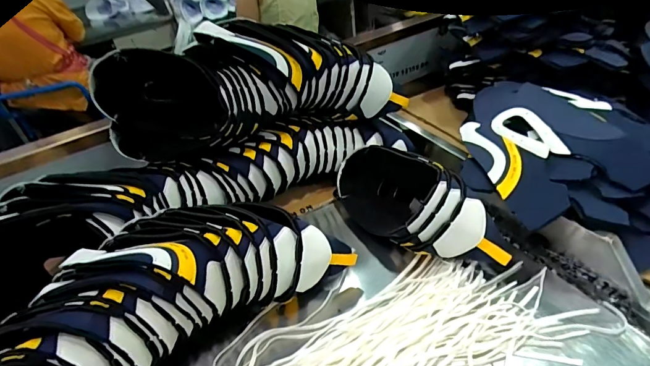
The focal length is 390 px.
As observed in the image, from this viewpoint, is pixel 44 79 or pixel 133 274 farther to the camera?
pixel 44 79

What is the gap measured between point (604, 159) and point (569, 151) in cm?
4.4

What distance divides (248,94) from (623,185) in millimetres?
571

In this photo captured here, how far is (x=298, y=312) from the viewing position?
0.57 m

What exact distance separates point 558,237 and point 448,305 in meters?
0.21

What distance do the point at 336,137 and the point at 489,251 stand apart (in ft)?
1.10

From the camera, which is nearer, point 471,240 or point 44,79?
point 471,240

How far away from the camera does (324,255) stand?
546mm

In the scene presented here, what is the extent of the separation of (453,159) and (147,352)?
0.59 m

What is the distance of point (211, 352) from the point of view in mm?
524

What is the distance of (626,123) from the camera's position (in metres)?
0.58

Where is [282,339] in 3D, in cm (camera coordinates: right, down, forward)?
(-5.8, 21.5, 53.0)

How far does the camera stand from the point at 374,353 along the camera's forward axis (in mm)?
472

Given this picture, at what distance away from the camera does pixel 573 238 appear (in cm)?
55.8

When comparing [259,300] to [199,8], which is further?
[199,8]

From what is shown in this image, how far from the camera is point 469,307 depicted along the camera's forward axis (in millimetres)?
512

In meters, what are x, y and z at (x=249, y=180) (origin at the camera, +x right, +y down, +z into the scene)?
(-0.135, -0.004, 0.690)

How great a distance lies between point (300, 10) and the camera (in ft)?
5.93

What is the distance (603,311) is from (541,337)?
10.1 cm

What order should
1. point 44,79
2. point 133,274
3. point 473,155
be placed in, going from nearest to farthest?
point 133,274 → point 473,155 → point 44,79

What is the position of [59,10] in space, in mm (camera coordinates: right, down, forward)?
(-1365, -885, 1982)

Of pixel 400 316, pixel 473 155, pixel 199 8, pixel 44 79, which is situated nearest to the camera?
pixel 400 316

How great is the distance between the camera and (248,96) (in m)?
0.65
